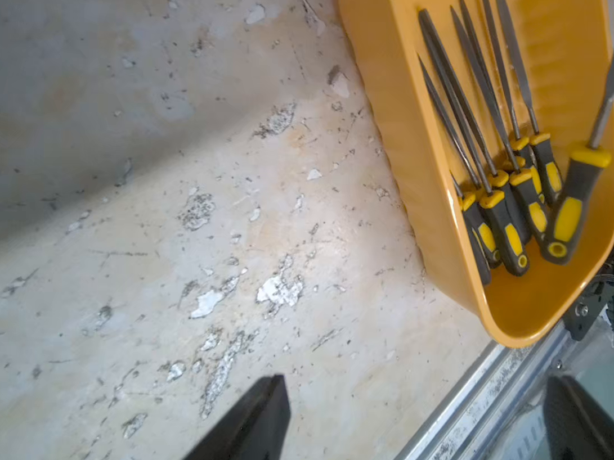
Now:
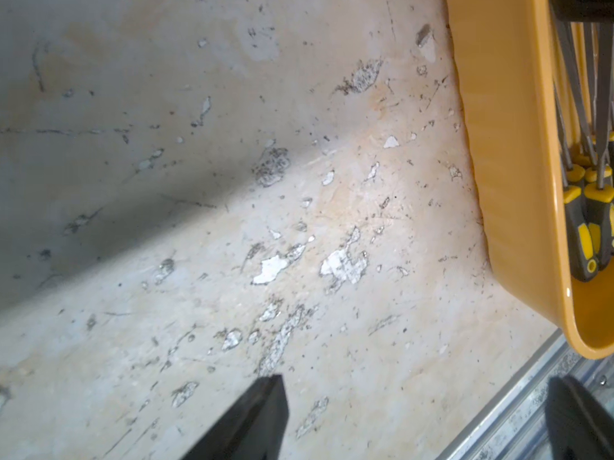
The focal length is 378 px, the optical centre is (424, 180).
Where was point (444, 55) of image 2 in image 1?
[357, 90]
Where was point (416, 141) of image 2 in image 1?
[339, 170]
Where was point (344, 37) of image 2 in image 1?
[255, 88]
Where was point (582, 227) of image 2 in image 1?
[509, 227]
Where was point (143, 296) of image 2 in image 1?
[85, 342]
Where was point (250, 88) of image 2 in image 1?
[168, 145]
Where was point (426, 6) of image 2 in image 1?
[334, 49]
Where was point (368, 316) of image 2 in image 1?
[310, 333]
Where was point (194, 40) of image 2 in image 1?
[109, 111]
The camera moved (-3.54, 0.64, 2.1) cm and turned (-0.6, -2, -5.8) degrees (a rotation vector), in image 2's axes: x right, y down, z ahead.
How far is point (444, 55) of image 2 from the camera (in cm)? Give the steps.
In image 1: (357, 90)
Lens distortion: small, but non-square pixels can throw off triangulation
Depth: about 19.4 cm
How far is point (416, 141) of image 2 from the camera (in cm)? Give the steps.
In image 1: (339, 170)
Lens distortion: small
Corrected for the turn = (339, 170) rotated by (0.6, 2, 5.8) degrees = (354, 158)
Parallax in x = 354 - 416 = -62 px
Pixels from centre = 354 - 424 = -70 px
Depth = (focal length * move right - pixels from centre * move ahead) / parallax = (378 * (-3.54) - (-70) * 2.1) / (-62) = (-1338.12 - (-147)) / (-62) = -1191.12 / (-62) = 19.2 cm
